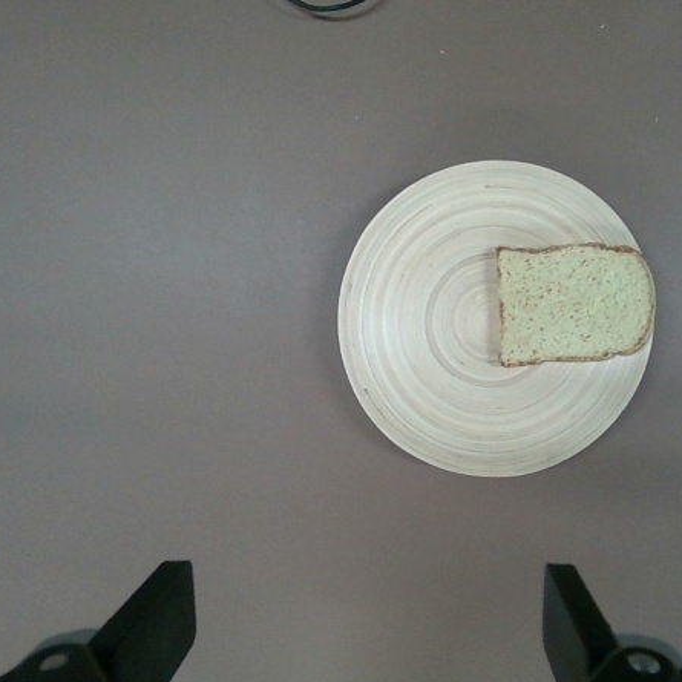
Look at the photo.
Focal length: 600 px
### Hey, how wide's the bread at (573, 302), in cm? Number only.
14.1

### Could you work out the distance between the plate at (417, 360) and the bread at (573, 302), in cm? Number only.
16.2

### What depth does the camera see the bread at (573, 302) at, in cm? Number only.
56.1

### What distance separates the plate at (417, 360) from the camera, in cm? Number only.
60.2

